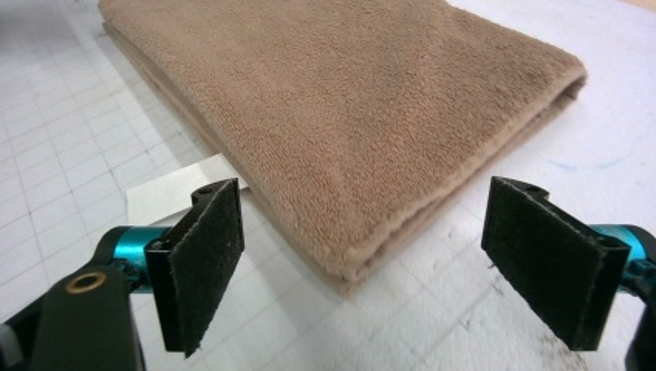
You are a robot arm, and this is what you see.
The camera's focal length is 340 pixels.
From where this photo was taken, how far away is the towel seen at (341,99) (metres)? 0.213
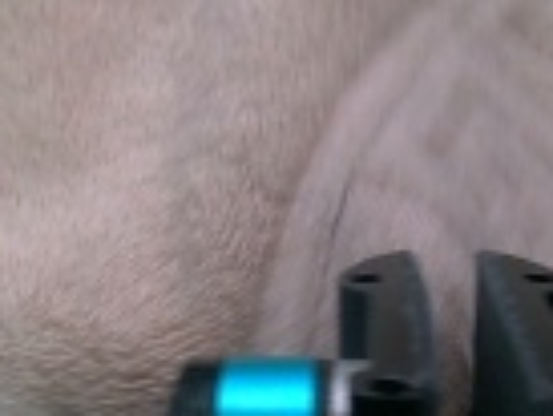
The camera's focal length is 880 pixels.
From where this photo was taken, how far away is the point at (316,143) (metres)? 0.148
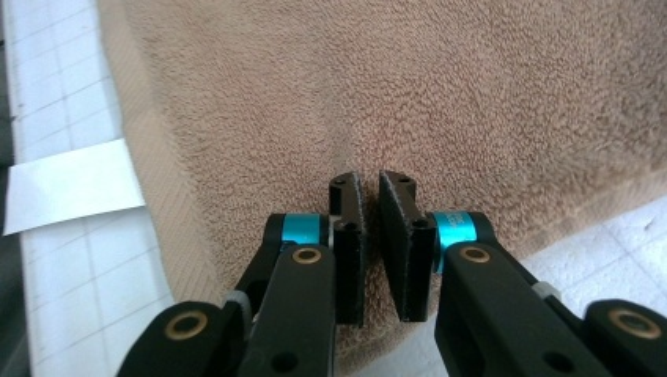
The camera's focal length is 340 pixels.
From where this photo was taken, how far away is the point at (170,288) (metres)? 0.101
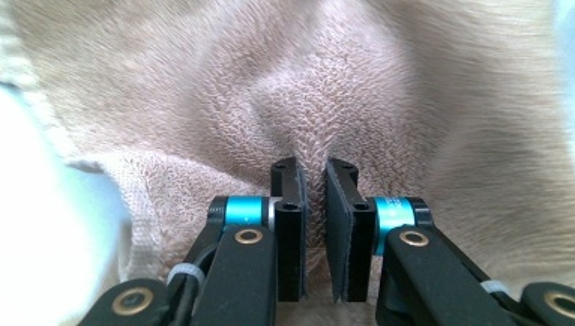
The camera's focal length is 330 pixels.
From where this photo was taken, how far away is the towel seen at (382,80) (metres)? 0.134
